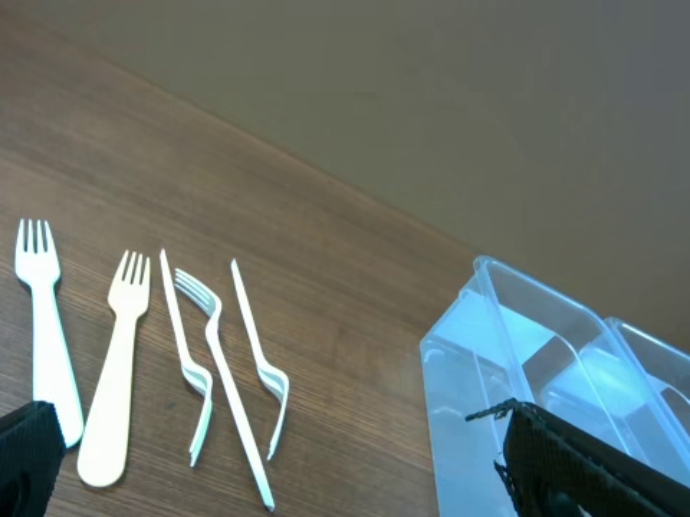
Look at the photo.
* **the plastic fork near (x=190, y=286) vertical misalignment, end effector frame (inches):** down 3.9
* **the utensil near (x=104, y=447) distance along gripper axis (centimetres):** 9.7
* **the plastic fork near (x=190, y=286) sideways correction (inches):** left 2.8
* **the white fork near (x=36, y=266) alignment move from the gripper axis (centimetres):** left 15.8, down 6.2
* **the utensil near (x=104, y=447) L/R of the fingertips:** left
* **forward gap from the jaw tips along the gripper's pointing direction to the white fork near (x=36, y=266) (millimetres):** 192
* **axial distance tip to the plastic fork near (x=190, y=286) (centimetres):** 23.1
